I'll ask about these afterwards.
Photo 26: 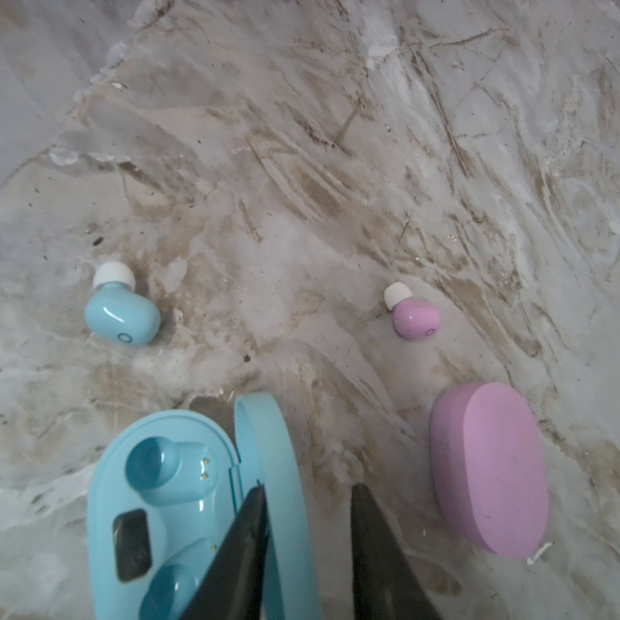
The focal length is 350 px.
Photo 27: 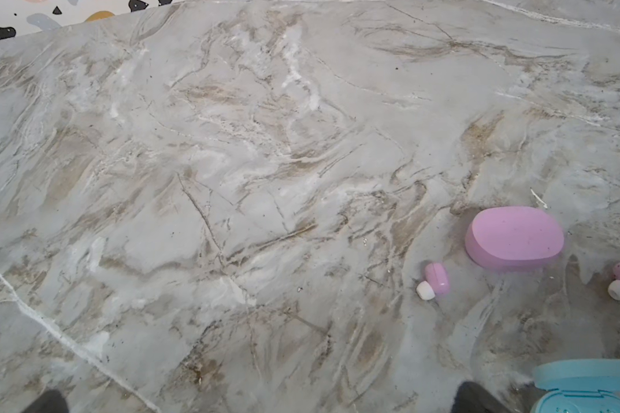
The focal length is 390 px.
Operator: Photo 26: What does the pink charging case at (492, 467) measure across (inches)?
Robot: The pink charging case at (492, 467) is approximately 1.8 in in width.
